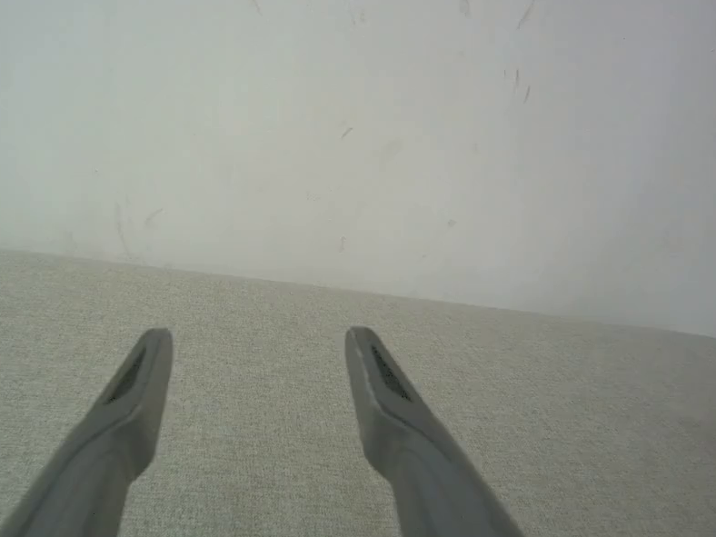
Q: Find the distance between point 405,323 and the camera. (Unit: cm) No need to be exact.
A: about 39 centimeters
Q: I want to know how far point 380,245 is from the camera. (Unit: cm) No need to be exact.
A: about 57 centimeters
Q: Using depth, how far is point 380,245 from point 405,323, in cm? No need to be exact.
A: about 20 centimeters
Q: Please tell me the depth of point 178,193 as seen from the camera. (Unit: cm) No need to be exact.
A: about 48 centimeters
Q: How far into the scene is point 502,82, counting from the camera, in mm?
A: about 499 millimeters
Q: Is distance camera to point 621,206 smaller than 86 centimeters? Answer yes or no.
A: yes
